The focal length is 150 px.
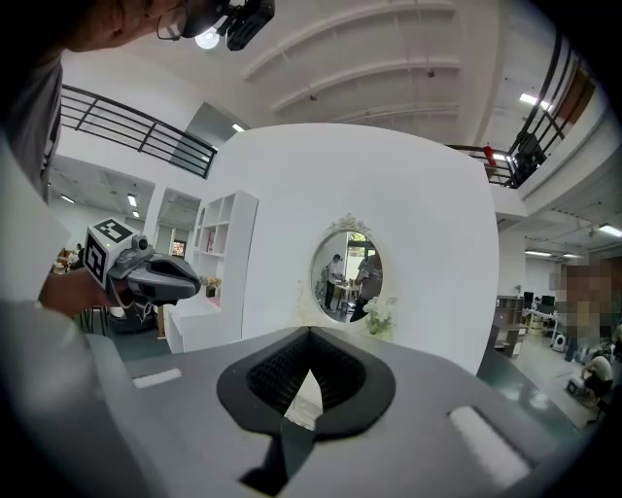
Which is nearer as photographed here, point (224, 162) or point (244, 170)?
point (244, 170)

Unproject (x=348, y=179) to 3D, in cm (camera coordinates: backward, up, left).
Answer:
(-91.6, 48.7, -25.9)

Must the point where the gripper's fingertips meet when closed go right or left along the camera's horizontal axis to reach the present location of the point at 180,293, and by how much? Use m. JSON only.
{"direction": "left", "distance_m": 0.174}

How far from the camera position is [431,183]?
2.151 ft

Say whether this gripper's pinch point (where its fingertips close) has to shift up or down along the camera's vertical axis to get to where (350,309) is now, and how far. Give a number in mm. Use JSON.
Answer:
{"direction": "down", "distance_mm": 294}

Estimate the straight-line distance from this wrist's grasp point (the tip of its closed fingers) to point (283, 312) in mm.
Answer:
1044

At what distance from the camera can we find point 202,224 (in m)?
1.566

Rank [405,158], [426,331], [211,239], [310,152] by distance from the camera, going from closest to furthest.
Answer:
[426,331]
[405,158]
[310,152]
[211,239]

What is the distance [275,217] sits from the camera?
1215 mm

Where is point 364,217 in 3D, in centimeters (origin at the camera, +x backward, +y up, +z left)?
(-83.4, 20.3, -32.8)

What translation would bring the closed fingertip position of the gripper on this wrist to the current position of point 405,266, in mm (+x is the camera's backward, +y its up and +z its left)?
(-586, -24, -512)

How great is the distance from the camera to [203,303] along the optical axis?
4.066ft

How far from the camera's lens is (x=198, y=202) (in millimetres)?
2583

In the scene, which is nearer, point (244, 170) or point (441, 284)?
point (441, 284)

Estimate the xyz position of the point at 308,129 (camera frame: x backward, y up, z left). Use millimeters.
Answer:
(-1185, 1180, 14)

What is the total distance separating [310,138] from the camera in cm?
115.3

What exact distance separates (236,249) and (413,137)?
166.3cm

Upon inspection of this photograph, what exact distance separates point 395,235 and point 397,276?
22.2cm

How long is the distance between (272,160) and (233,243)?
938mm

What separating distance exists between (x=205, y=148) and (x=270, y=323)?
12.340ft

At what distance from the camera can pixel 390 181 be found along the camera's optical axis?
77.7cm

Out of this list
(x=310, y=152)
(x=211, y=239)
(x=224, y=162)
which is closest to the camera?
(x=310, y=152)

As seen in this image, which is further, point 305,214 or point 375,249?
point 305,214

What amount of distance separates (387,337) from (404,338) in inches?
3.82

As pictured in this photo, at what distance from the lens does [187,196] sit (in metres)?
2.328

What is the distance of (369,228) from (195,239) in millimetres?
2076

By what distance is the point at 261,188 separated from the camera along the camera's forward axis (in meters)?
1.382
